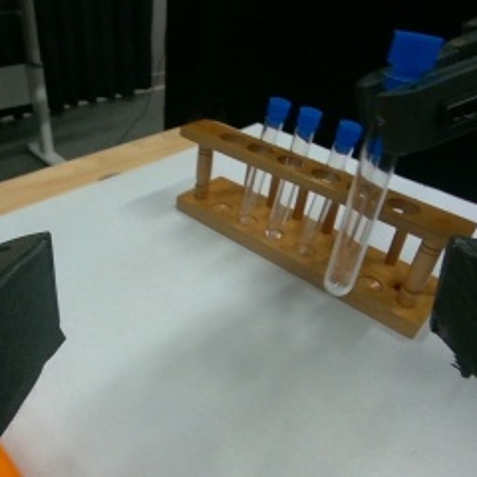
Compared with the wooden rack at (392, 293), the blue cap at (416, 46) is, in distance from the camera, closer.
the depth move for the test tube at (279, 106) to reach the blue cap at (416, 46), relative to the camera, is closer
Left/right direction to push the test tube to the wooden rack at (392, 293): right.
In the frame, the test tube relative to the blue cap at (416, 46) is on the left.
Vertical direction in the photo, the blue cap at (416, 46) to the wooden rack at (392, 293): down.
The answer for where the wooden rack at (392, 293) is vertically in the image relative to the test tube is down.
